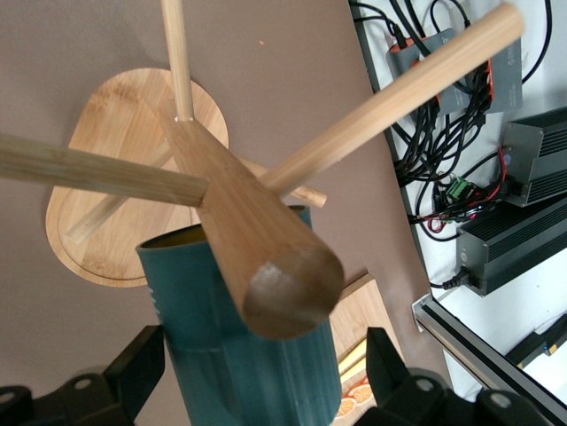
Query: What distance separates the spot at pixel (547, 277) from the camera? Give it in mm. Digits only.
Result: 749
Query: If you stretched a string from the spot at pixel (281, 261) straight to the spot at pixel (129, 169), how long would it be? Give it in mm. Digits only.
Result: 48
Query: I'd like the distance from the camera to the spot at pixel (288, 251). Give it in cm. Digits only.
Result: 6.7
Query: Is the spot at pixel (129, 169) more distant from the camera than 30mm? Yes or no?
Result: yes
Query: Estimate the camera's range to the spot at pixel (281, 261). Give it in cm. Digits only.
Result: 6.8
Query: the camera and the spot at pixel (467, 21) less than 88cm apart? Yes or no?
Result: yes
